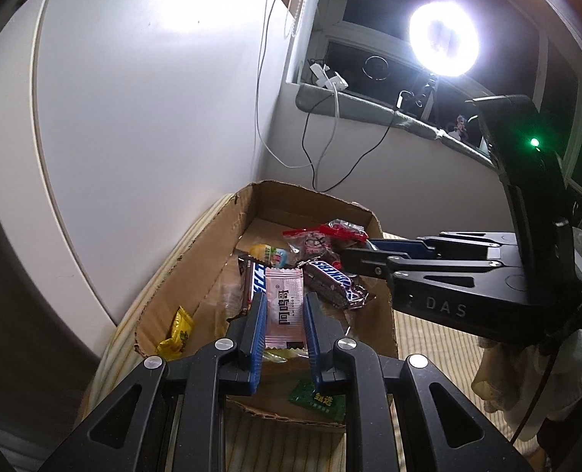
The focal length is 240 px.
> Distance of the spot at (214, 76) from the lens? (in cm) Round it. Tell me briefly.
Maybe 23 cm.
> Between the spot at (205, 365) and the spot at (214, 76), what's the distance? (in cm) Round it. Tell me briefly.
Roughly 30 cm.
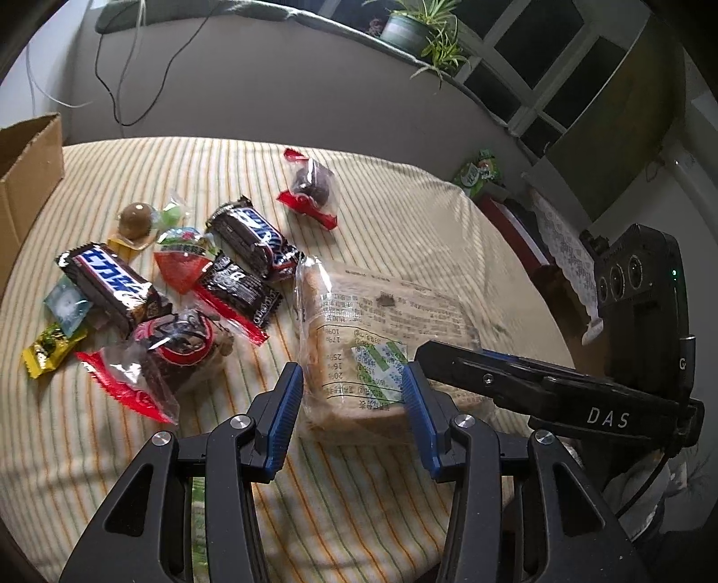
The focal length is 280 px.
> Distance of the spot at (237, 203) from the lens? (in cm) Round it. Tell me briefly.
Maybe 19 cm.
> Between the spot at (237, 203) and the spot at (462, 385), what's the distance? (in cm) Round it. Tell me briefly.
Roughly 19 cm.
